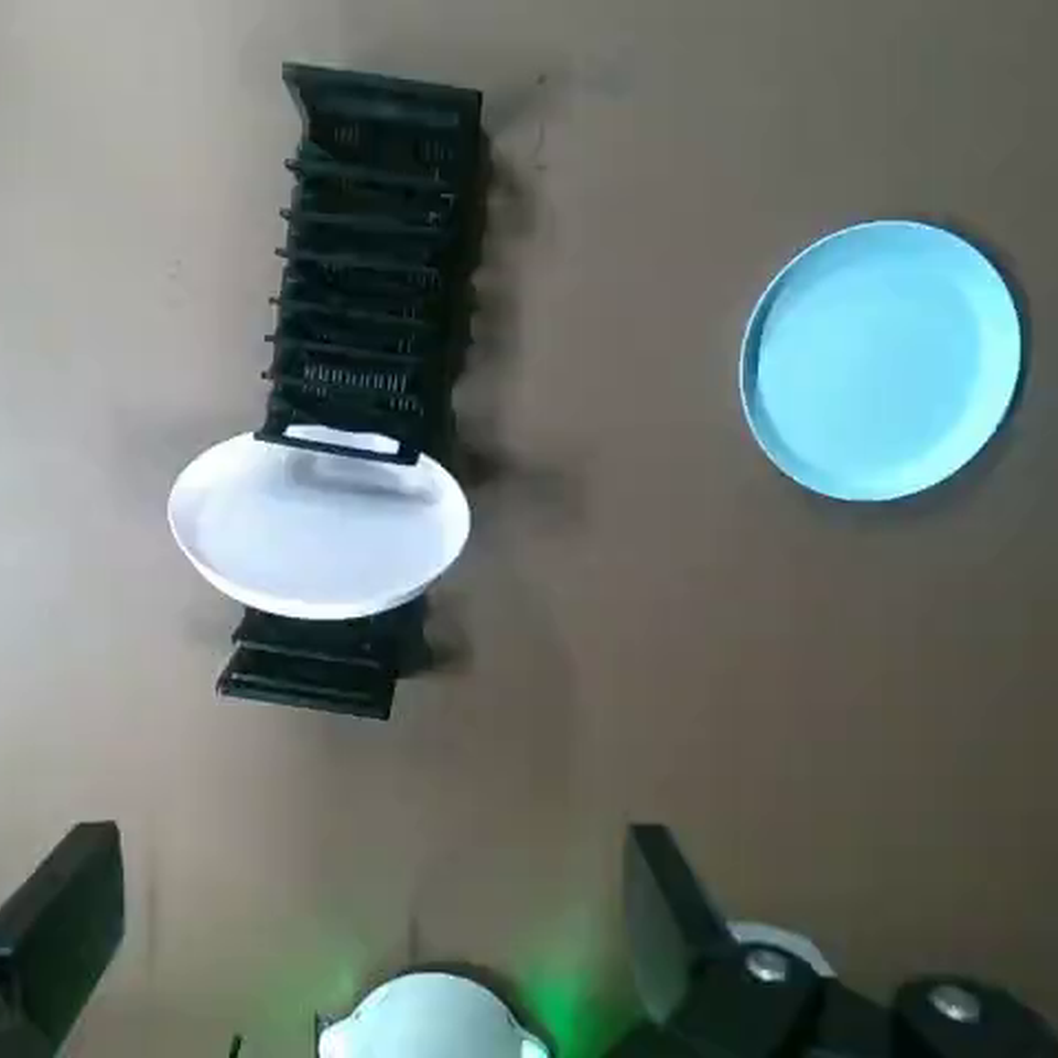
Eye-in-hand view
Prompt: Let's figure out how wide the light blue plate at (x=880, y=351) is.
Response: 7.3 inches.

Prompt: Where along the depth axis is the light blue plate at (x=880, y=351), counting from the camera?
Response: 23.0 inches.

